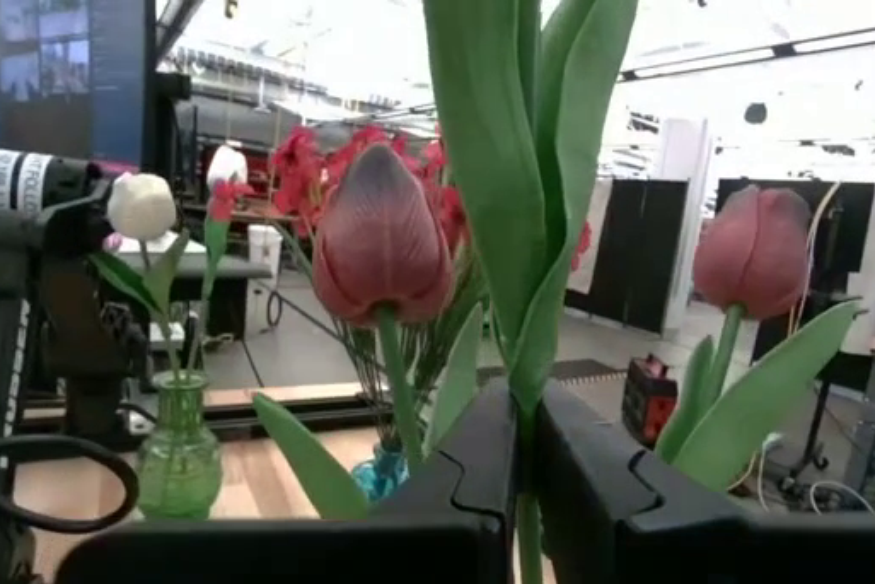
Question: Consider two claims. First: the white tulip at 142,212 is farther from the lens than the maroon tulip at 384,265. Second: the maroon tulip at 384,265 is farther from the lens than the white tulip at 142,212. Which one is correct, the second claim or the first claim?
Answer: the first claim

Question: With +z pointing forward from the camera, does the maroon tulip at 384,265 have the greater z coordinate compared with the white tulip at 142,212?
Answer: no

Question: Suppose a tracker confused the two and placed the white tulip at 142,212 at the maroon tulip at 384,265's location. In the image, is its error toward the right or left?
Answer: right

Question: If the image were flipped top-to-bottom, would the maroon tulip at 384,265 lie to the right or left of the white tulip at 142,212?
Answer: right

